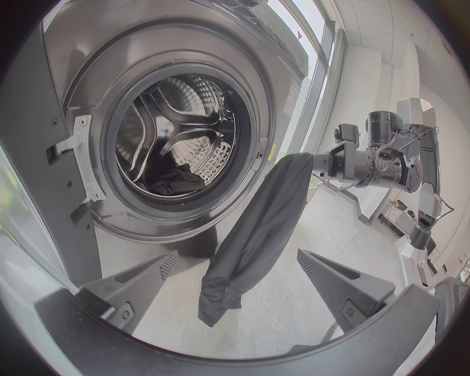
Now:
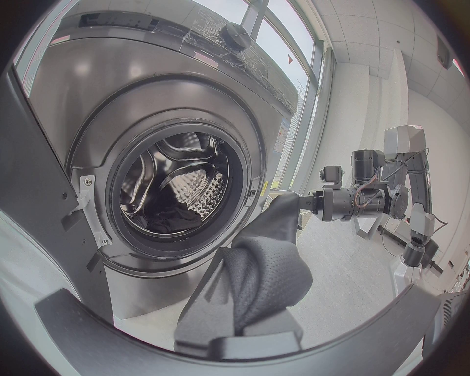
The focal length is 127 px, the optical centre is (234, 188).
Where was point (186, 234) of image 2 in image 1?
[189, 197]
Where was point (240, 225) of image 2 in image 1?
[246, 190]
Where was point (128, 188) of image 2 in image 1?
[129, 157]
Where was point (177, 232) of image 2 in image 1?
[178, 195]
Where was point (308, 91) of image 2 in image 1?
[317, 70]
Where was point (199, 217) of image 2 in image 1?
[202, 181]
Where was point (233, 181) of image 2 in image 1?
[240, 139]
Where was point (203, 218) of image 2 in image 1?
[207, 183]
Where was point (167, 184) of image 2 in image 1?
[169, 151]
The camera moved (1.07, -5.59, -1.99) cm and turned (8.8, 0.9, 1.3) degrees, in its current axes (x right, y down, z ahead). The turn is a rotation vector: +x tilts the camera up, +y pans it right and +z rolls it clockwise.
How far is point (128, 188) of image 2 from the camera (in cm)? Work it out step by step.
In image 1: (129, 157)
Lens distortion: too large to triangulate
Estimated depth ~ 38.9 cm
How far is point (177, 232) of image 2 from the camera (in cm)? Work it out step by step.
In image 1: (178, 195)
Lens distortion: too large to triangulate
Estimated depth ~ 34.5 cm
